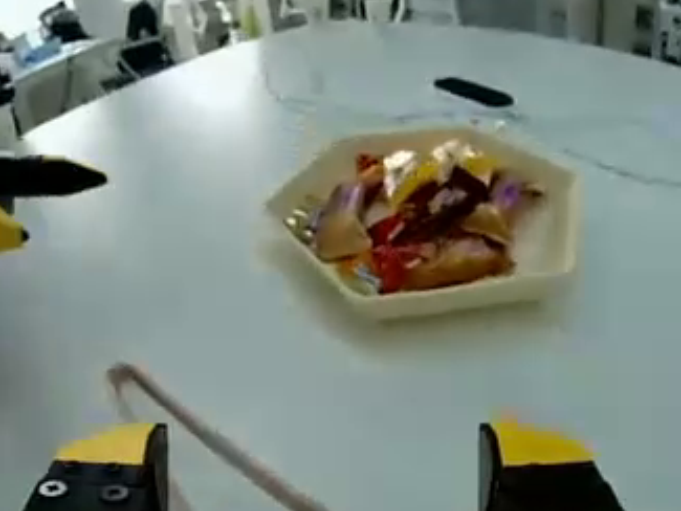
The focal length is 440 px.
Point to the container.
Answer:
(552, 264)

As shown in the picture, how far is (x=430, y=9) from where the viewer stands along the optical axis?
2.029m

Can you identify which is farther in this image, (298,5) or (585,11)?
(298,5)

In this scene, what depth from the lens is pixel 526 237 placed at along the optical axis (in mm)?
279

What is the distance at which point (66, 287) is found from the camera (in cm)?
28.8

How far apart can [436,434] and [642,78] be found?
28.13 inches

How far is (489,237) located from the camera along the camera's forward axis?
267 mm

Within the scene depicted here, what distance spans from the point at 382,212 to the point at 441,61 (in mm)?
484

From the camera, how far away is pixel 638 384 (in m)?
0.183

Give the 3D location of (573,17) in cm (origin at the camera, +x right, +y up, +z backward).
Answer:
(116.0, 113.9, -173.3)

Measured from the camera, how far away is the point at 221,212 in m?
0.351

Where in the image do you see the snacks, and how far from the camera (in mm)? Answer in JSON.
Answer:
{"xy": [426, 216], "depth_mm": 275}

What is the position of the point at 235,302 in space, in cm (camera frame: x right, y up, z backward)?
(-6.4, -2.9, -26.5)

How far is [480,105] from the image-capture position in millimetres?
472

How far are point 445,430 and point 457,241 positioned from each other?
0.385ft

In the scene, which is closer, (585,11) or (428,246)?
(428,246)

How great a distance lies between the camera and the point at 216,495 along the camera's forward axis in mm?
167

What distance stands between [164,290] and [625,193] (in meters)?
0.368

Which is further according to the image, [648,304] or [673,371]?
[648,304]
